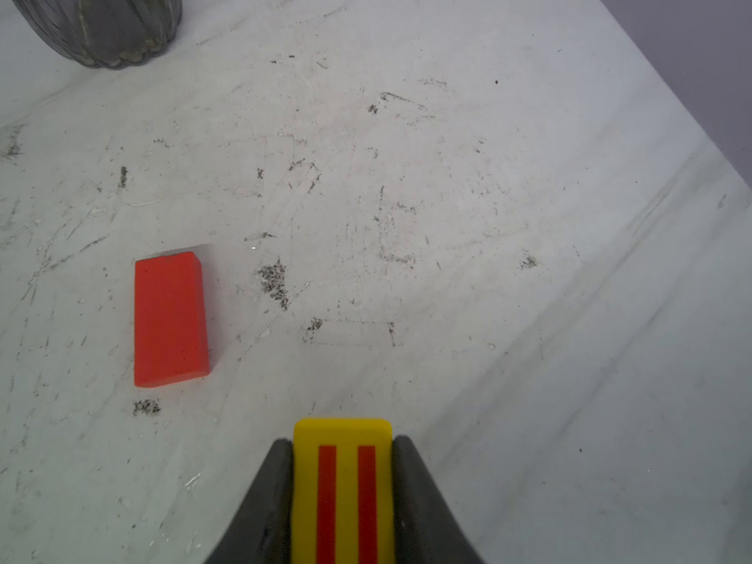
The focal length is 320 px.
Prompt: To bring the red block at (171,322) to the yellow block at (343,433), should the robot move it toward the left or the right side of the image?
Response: right

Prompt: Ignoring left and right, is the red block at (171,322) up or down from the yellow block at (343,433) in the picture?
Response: up

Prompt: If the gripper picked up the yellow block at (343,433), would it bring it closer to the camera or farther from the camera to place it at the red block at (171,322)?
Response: farther

